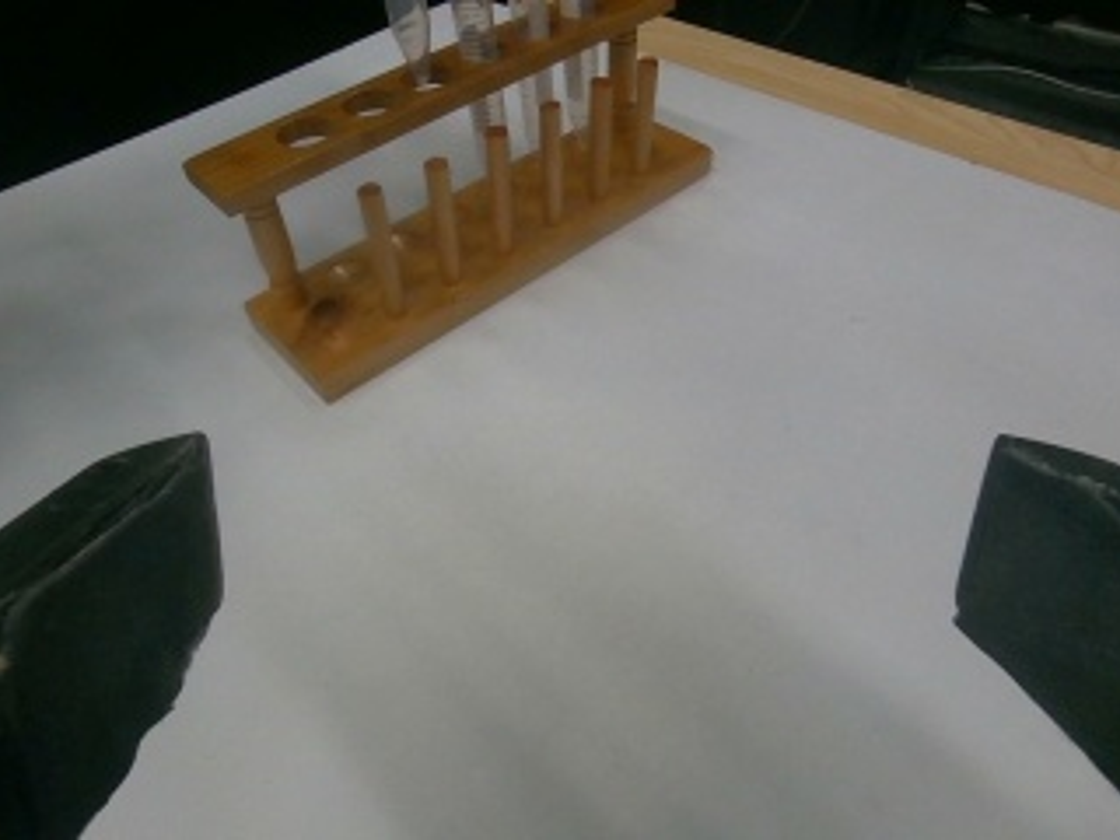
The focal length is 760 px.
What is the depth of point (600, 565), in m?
0.25
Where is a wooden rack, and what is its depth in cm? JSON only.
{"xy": [355, 309], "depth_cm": 32.7}
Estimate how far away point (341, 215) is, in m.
0.41
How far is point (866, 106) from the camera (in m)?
0.48
